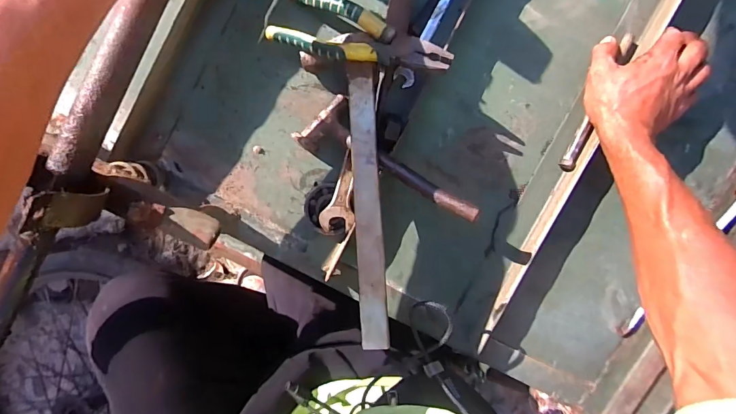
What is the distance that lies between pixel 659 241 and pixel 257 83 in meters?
0.430

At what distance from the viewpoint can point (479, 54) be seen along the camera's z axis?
1.536ft

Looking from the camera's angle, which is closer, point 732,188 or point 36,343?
point 732,188

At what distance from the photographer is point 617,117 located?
0.414 metres

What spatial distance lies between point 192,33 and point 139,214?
8.21 inches

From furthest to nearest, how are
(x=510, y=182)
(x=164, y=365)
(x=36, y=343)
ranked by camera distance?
(x=36, y=343) → (x=510, y=182) → (x=164, y=365)

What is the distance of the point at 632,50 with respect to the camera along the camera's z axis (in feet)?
1.550

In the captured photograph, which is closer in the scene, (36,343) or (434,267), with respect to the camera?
(434,267)

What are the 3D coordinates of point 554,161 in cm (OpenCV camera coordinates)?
(22.4, -5.5, 48.9)

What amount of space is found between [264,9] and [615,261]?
0.514 m

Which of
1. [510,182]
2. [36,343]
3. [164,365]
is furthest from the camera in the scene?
[36,343]

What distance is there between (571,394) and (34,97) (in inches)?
24.95

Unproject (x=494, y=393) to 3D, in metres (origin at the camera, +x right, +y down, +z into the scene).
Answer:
(0.259, 0.383, 0.831)

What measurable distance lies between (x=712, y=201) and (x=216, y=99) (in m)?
0.610

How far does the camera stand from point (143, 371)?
42.4 cm

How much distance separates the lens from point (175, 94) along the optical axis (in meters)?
0.449

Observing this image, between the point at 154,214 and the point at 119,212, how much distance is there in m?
0.028

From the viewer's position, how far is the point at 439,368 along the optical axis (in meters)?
0.446

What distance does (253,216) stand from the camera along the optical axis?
483mm

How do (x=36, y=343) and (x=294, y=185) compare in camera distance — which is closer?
(x=294, y=185)

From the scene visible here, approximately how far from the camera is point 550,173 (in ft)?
1.620

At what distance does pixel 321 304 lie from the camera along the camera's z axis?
567mm

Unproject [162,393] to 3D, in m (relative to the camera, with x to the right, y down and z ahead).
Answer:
(-0.216, 0.196, 0.426)
